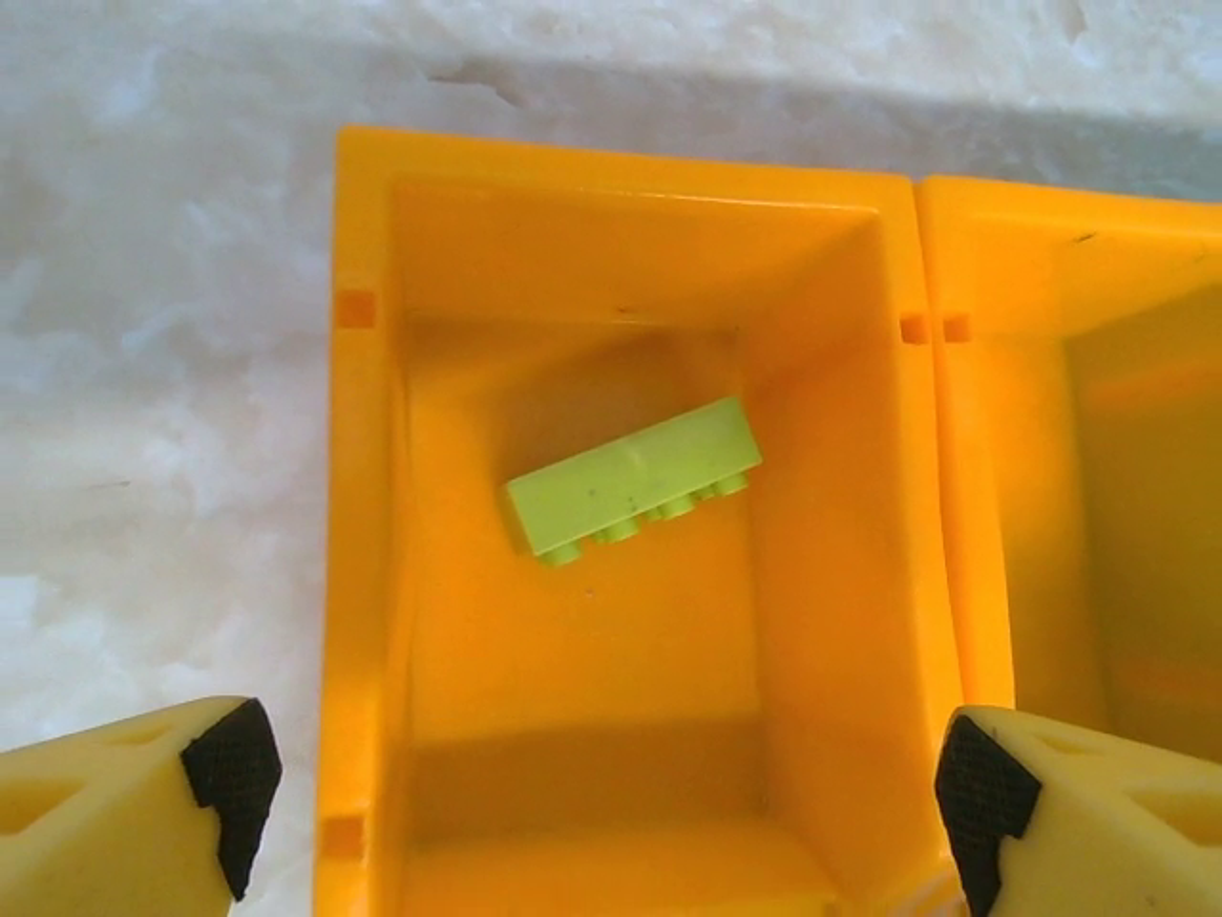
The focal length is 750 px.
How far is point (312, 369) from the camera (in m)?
0.206
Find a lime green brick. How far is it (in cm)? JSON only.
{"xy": [652, 476], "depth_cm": 18.7}
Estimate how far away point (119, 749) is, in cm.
7.5
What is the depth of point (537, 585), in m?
0.208
